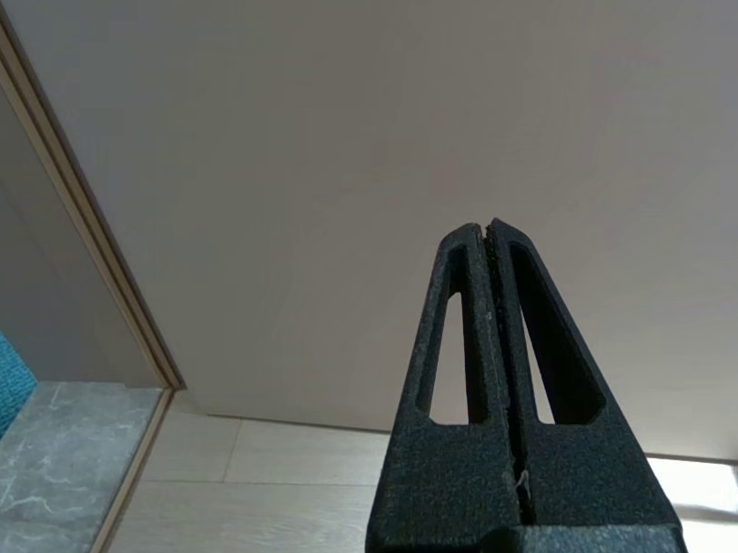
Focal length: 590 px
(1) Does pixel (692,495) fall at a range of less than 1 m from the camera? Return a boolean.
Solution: True
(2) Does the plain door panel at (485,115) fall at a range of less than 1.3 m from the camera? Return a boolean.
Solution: True
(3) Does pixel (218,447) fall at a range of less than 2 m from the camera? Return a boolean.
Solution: True
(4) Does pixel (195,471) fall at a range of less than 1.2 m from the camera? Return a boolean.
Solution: True
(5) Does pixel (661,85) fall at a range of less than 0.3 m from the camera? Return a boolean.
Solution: False
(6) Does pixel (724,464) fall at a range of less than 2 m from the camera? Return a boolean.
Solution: True
